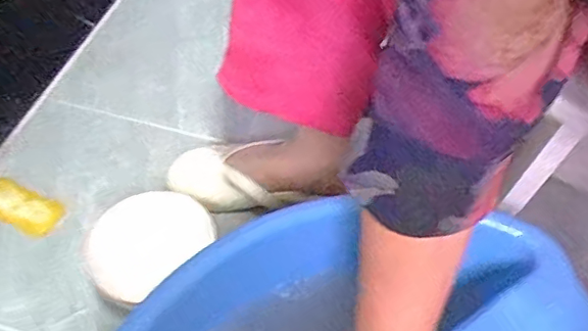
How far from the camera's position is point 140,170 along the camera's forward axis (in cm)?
72.7

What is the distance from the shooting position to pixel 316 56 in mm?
516

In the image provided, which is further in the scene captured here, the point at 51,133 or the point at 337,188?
the point at 51,133

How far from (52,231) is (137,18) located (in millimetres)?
335

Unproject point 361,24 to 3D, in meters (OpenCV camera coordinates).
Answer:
(0.058, -0.120, 0.487)

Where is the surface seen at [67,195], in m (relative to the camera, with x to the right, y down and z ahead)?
(-0.273, 0.037, 0.698)

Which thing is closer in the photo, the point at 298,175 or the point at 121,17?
the point at 298,175

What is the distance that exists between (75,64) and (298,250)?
0.49 meters

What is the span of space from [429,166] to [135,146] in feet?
1.69

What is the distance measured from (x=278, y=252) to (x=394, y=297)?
0.508ft

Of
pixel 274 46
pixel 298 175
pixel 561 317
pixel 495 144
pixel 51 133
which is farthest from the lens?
pixel 51 133

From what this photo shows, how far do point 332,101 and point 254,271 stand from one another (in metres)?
0.18

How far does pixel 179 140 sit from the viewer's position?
74.6 centimetres

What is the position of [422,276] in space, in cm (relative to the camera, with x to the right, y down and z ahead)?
(8.1, 7.0, 35.6)

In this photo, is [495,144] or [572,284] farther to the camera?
[572,284]

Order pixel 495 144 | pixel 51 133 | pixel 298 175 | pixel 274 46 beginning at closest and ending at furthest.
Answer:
pixel 495 144, pixel 274 46, pixel 298 175, pixel 51 133

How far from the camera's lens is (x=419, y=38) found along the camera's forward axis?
27.0 centimetres

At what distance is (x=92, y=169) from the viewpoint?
722 millimetres

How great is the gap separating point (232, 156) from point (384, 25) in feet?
0.89

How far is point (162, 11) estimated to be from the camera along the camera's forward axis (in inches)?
32.58

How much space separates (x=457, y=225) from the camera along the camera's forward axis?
323 mm

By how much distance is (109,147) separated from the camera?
2.411 ft

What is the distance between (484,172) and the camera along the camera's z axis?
0.998ft
